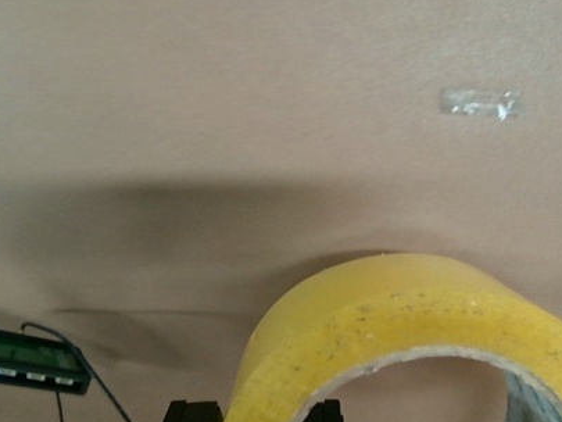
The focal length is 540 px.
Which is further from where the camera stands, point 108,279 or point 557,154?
point 108,279

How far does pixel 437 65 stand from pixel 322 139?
0.155 ft

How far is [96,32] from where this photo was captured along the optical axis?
0.648 ft

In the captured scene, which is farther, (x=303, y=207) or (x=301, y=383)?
(x=303, y=207)

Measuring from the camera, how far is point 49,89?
202 millimetres

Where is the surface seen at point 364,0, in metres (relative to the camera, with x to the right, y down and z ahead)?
(0.029, -0.072, 0.188)

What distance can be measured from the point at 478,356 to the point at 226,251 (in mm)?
110

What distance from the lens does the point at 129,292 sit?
0.21 metres

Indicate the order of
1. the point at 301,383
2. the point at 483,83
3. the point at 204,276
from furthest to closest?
the point at 204,276
the point at 483,83
the point at 301,383

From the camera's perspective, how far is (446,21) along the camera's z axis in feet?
0.61

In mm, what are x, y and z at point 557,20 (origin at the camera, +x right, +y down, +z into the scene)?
(94, -65, 184)

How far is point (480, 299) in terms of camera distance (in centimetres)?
11.9

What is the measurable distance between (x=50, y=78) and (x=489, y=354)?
6.92 inches

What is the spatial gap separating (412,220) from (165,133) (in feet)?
0.32

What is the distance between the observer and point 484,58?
18.8cm

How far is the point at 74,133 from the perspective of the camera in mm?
204

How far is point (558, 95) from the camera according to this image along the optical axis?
0.19m

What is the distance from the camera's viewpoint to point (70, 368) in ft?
0.69

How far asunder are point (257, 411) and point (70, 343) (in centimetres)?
12.4

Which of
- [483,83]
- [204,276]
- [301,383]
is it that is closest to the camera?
[301,383]

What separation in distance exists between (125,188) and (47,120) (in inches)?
1.50

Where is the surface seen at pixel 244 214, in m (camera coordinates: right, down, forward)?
(-0.014, 0.002, 0.205)

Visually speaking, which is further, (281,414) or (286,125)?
(286,125)
